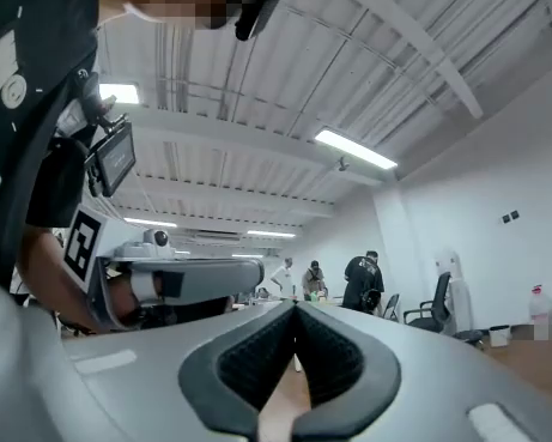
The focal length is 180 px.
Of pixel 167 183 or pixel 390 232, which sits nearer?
pixel 390 232

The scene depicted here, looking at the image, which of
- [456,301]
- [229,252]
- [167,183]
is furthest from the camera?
[229,252]

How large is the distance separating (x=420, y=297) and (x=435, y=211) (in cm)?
116.0

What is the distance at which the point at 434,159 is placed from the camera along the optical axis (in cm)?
185.2

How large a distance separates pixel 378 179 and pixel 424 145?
33.30 inches

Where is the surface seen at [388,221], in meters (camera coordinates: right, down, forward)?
(1.694, 0.005, 2.427)

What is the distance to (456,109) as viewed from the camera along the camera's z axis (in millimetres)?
1384

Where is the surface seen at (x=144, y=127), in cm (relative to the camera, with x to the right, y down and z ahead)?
(-142.2, -96.8, 161.8)

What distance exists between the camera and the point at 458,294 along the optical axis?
1319mm

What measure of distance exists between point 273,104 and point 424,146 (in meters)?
2.137

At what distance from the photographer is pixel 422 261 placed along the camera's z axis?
1.945 metres

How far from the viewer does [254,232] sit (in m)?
4.248

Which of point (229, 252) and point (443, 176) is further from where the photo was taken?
point (229, 252)

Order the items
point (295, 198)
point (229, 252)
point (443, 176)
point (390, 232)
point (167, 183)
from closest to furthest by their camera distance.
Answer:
1. point (443, 176)
2. point (390, 232)
3. point (167, 183)
4. point (295, 198)
5. point (229, 252)

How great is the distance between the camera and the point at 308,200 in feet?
12.285

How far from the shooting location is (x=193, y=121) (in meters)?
1.801

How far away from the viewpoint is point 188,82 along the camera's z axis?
4.823ft

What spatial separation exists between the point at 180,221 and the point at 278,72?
385.1 cm

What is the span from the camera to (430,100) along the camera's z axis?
1383 mm

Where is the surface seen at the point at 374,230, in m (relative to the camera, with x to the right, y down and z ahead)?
(1.662, 0.170, 2.806)

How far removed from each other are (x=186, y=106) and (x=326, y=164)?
5.918 feet

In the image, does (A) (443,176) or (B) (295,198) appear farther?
(B) (295,198)

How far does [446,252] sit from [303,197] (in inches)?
104.61
